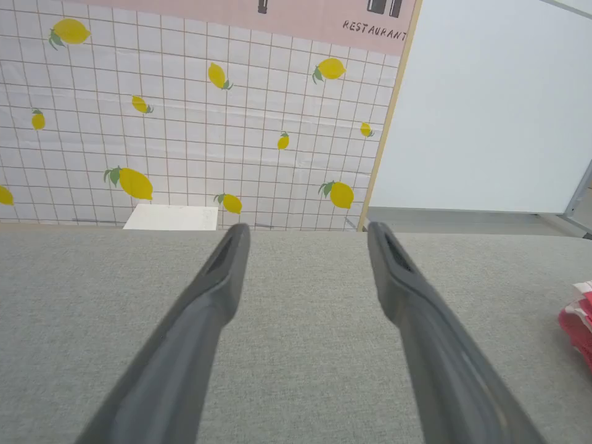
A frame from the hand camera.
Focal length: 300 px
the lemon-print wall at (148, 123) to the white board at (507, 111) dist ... 48.5 inches.
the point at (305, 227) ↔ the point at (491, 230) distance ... 36.2 inches.
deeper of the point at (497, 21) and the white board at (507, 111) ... The white board at (507, 111).
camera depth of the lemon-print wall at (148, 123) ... 29.8 inches.
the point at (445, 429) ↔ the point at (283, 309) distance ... 8.9 inches.
